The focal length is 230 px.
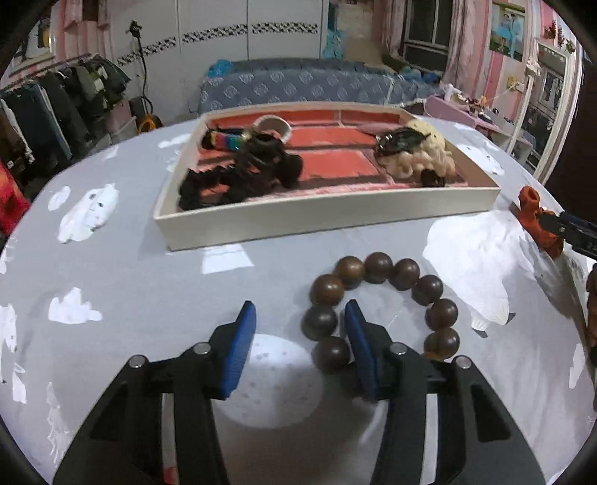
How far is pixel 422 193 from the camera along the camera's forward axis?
16.0 cm

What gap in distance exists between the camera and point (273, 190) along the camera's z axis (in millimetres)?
202

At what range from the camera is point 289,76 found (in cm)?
110.4

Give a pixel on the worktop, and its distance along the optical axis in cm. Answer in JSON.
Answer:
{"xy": [123, 284], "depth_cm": 13.6}

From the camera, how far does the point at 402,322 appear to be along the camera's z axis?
4.90 inches

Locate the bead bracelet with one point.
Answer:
(377, 302)

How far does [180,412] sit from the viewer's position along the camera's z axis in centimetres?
4.1

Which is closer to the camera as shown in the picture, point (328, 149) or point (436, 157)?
point (436, 157)

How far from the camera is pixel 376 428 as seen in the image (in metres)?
0.084

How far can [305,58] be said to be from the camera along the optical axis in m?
2.405

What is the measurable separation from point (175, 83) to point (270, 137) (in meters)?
3.341

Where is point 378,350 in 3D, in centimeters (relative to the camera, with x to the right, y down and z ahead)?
(2.8, 3.8, 7.3)

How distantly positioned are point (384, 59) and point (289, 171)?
12.017 ft

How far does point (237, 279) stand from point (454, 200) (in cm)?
19.6

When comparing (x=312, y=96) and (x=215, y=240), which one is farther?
(x=312, y=96)

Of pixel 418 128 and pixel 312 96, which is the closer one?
pixel 418 128

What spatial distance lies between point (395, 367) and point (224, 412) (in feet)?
0.284

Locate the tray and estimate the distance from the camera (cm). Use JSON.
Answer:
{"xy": [317, 220], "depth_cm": 16.3}

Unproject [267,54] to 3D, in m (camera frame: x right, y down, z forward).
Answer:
(-0.425, -2.598, 2.319)

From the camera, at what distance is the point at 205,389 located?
2.14 inches

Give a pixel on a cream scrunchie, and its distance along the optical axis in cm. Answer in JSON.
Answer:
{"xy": [418, 157], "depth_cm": 20.0}
